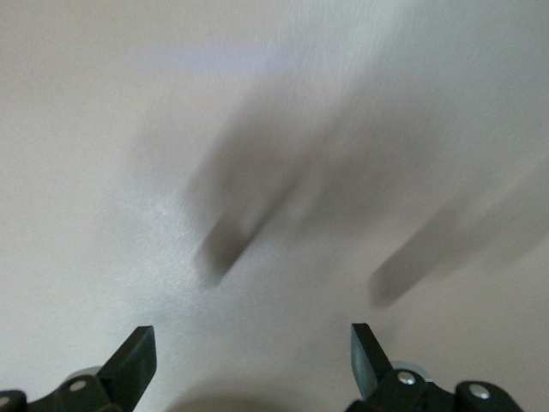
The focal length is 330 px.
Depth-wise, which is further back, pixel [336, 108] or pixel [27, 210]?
Pixel [27, 210].
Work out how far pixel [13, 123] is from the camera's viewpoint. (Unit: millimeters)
157 mm.
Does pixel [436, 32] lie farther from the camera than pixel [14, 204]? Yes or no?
No.
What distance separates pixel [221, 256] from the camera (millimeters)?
169 mm.
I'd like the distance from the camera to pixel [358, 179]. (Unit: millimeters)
145 mm.
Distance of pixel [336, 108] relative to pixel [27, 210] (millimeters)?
167 mm.
